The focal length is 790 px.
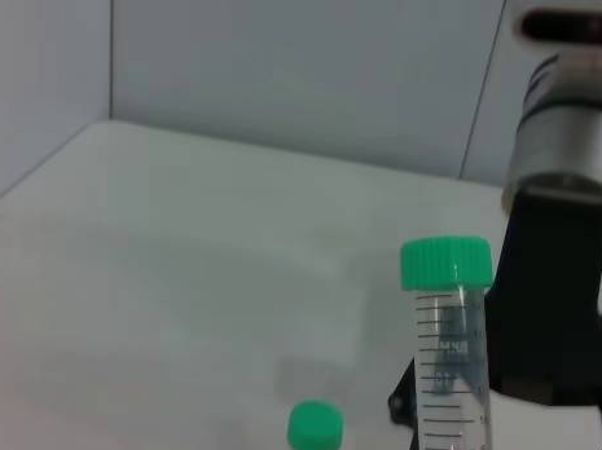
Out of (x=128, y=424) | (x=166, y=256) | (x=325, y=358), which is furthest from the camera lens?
(x=166, y=256)

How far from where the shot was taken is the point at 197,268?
0.594m

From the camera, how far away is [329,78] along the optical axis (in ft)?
2.607

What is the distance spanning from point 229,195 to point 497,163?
289mm

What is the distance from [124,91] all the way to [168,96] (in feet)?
0.155

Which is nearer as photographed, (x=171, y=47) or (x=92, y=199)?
(x=92, y=199)

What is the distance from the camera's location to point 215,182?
73.1 centimetres

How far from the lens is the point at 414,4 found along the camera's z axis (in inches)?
29.62

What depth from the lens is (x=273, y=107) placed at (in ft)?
2.677

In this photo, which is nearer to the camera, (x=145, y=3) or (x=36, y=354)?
(x=36, y=354)

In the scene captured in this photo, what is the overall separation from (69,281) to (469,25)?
0.444 meters

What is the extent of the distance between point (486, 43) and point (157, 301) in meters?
0.417

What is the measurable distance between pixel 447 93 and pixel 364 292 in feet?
0.918

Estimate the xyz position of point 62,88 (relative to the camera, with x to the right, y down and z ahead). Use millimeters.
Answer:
(-217, -125, 714)

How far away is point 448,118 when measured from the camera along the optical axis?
0.803 metres

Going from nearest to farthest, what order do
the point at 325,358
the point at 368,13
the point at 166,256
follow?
the point at 325,358 → the point at 166,256 → the point at 368,13

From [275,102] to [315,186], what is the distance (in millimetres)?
114

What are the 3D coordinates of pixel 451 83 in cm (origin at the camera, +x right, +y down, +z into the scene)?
(14.7, -13.9, 78.5)

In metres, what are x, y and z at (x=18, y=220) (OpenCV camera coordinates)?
(-0.223, -0.004, 0.617)

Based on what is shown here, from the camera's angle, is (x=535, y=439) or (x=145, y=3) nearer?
(x=535, y=439)

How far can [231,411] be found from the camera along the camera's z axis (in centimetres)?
46.2

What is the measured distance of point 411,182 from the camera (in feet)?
2.622

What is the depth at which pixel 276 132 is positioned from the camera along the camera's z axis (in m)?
0.828
